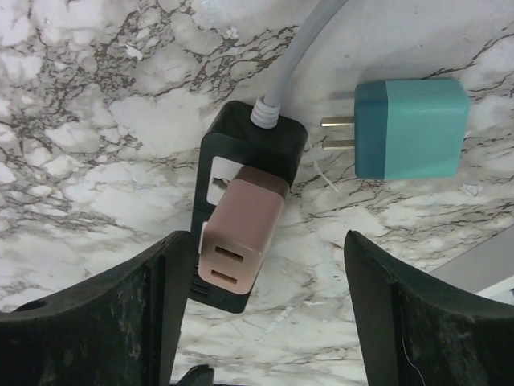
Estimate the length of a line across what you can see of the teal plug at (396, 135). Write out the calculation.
Actual span ≈ 4.4 cm
Opposite edges: (394, 80), (398, 178)
Span in the image = √((398 − 394)² + (178 − 80)²) = 98 px
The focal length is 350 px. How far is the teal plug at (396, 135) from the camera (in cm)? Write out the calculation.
Depth = focal length × actual span ÷ span in the image = 350 × 4.4 ÷ 98 = 15.7 cm
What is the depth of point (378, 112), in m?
0.14
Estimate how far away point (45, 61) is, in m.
0.19
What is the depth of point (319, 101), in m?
0.17
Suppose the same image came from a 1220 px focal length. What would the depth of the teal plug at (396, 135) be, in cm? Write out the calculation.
Depth = focal length × actual span ÷ span in the image = 1220 × 4.4 ÷ 98 = 54.8 cm
